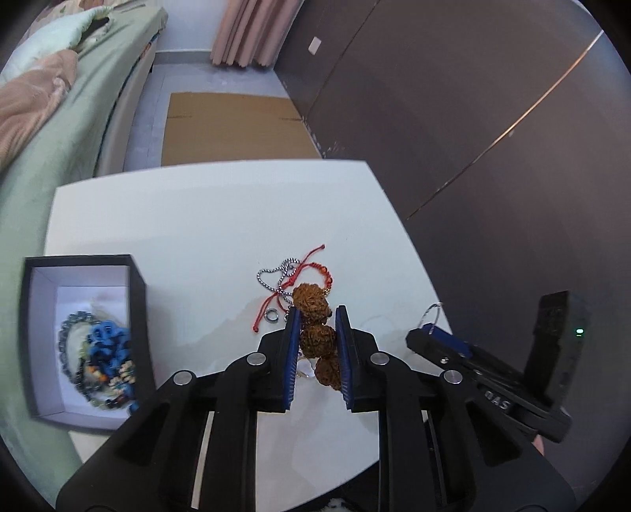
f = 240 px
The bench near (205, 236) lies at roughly 214 mm from the camera.
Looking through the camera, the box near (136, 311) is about 126 mm away.
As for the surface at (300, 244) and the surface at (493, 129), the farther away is the surface at (493, 129).
